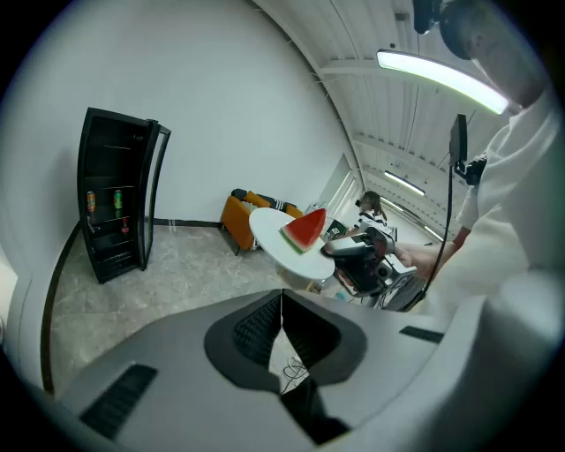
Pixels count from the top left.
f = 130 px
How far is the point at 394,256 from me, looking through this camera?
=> I'd say 0.20 m.
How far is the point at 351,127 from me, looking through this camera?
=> I'd say 2.28 m.
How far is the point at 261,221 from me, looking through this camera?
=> I'd say 0.18 m.
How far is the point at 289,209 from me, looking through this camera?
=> I'd say 2.50 m.
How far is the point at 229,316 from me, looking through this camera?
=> I'd say 0.06 m.
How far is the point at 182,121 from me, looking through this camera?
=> I'd say 0.89 m.
